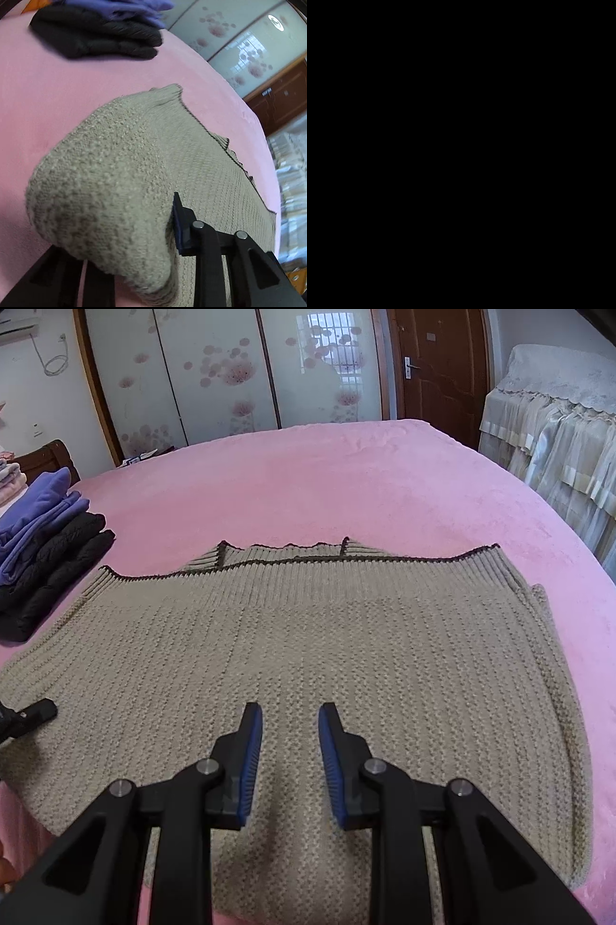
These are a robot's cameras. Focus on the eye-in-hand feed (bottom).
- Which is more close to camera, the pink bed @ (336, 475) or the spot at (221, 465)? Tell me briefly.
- The pink bed @ (336, 475) is closer.
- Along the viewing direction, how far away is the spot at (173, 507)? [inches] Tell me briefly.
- 20.8in or so.
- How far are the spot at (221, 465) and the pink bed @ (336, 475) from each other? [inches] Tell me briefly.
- Roughly 16.1in.
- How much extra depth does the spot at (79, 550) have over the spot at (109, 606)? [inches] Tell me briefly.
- 4.1in behind.
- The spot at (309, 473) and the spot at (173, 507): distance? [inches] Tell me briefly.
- It comes to 11.4in.
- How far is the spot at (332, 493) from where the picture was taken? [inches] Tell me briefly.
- It's 17.5in away.
